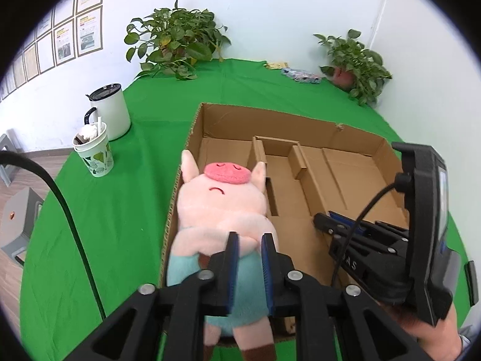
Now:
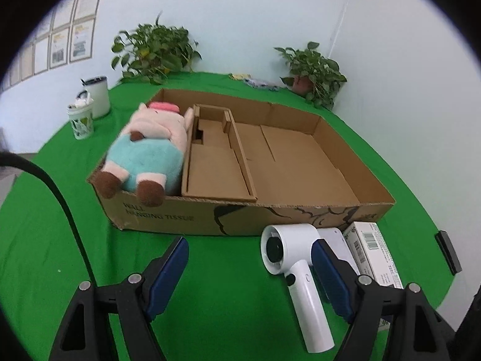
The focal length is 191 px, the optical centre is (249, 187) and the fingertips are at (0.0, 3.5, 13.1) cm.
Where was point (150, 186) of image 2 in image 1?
[262, 355]
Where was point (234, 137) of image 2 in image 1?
[315, 193]
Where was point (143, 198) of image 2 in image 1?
out of view
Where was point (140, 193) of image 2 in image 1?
out of view
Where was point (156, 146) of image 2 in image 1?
[249, 283]
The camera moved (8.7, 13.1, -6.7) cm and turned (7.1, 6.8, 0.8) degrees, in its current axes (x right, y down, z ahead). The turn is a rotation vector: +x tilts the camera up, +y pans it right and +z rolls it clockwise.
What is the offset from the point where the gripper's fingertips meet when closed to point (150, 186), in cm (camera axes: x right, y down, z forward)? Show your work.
Match in image 1: (262, 355)
Lens distortion: too large to triangulate
Depth ≈ 15.0 cm
Right of the camera ≈ -8.7 cm
Down from the camera ≈ -0.1 cm
Offset = (right, down, depth) - fingertips = (-8.7, -0.1, 15.0) - (0.0, 3.5, 13.1) = (-8.7, -3.6, 1.9) cm
Between the fingers? no
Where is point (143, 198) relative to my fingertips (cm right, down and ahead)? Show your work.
Match in image 1: out of view, so can't triangulate
Depth ≈ 14.3 cm
Right of the camera ≈ -9.0 cm
Down from the camera ≈ 0.9 cm
Offset = (right, down, depth) - fingertips = (-9.0, 0.9, 14.3) - (0.0, 3.5, 13.1) = (-9.0, -2.6, 1.2) cm
Between the fingers? no
